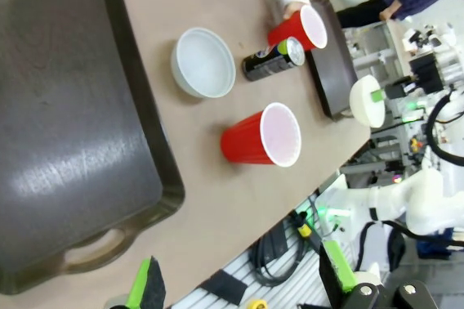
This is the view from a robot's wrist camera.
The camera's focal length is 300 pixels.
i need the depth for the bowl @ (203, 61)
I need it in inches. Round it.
Approximately 19in
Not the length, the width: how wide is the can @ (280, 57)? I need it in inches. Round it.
Approximately 2in
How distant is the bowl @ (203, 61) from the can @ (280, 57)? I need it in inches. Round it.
Approximately 5in
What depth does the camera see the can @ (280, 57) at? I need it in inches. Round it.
Approximately 19in
